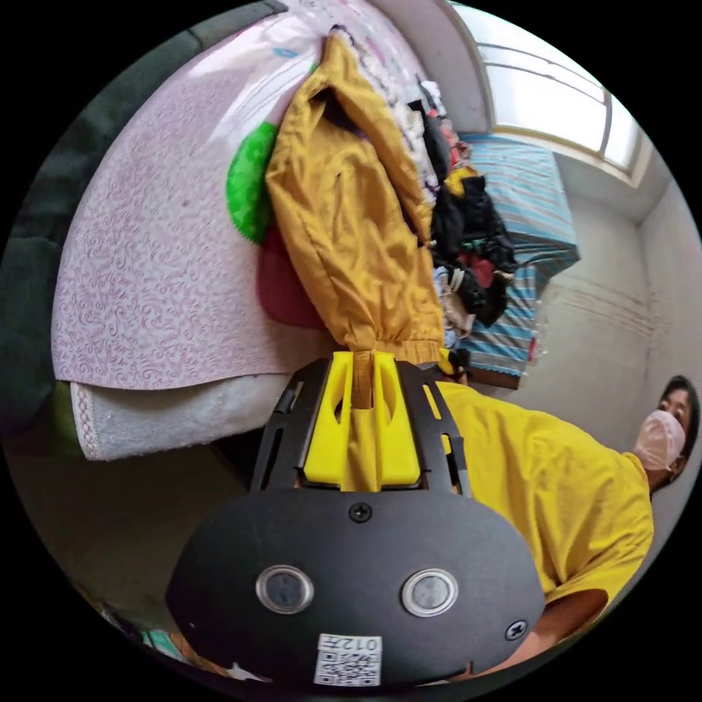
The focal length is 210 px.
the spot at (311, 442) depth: 3 inches
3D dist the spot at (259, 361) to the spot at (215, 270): 4 inches
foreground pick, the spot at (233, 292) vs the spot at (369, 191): the spot at (233, 292)
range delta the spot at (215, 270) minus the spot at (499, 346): -48 inches
